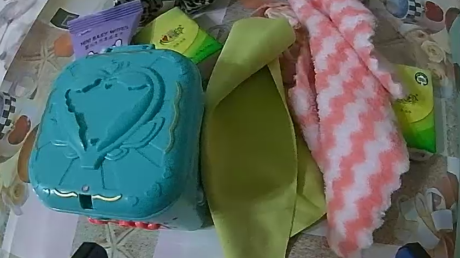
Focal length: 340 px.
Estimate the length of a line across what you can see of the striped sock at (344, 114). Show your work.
True span ≈ 5.6 cm
Edges: (300, 127), (391, 101)
Span in the image = √((391 - 300)² + (127 - 101)²) = 95 px
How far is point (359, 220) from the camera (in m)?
0.163
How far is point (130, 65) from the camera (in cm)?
14.9
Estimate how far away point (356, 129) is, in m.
0.172
